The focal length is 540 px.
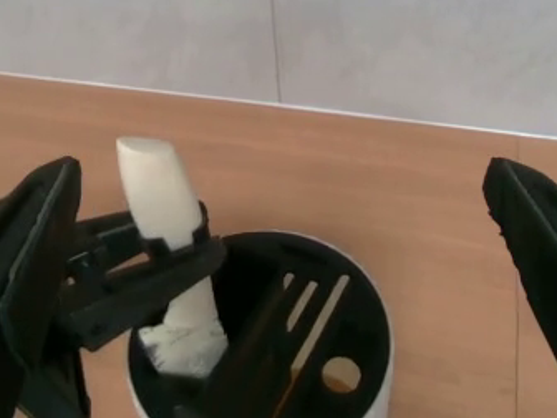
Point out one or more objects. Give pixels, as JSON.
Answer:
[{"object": "handle", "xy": [159, 194]}, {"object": "holder", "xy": [383, 402]}]

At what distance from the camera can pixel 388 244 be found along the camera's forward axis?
2.031ft

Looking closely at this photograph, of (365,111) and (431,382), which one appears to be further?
(365,111)

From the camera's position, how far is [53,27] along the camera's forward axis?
808mm

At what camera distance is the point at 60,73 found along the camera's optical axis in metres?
0.874

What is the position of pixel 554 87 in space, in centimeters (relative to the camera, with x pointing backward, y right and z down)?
(-62.1, 31.1, -13.9)

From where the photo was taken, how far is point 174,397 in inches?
12.13

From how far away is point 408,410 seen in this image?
0.478 metres

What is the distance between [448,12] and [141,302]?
496 mm

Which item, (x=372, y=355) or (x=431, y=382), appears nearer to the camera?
(x=372, y=355)

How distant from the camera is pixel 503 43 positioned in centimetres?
60.5

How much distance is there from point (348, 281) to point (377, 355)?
0.048 metres

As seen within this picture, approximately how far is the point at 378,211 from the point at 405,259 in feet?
0.260

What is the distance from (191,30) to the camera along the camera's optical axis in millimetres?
730

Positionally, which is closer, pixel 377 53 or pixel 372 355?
pixel 372 355

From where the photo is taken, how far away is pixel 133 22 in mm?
752

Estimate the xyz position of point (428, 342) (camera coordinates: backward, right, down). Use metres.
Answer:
(-0.524, 0.140, 0.126)

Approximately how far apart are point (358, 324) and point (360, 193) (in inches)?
14.30
